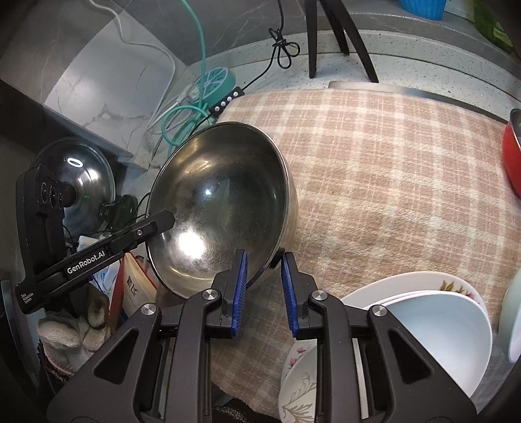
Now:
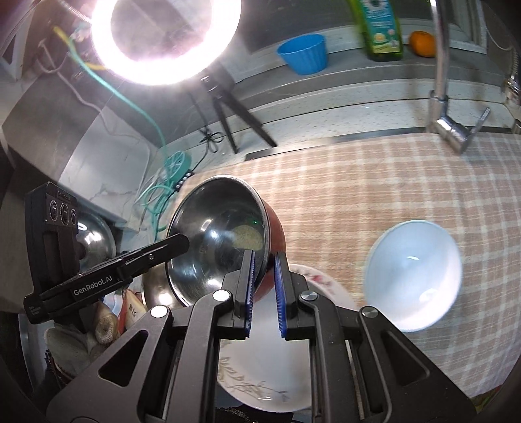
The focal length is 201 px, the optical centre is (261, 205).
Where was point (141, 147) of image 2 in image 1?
[165, 62]
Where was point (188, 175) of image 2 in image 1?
[234, 95]
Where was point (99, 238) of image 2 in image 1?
[96, 177]
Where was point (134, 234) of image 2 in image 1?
[141, 172]
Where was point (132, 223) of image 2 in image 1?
[140, 157]
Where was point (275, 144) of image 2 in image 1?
[377, 79]
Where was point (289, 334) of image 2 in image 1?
on the gripper
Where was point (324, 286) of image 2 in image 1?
[472, 310]
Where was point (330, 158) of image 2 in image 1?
[464, 124]
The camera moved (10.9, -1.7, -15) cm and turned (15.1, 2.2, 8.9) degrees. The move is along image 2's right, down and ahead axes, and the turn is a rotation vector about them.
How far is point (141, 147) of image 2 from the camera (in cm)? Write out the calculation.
Match in image 1: (165, 62)
Lens distortion: too large to triangulate
Depth ≈ 60.0 cm
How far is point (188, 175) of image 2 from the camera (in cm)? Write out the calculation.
Match in image 1: (234, 95)
Lens distortion: too large to triangulate
Depth ≈ 49.5 cm
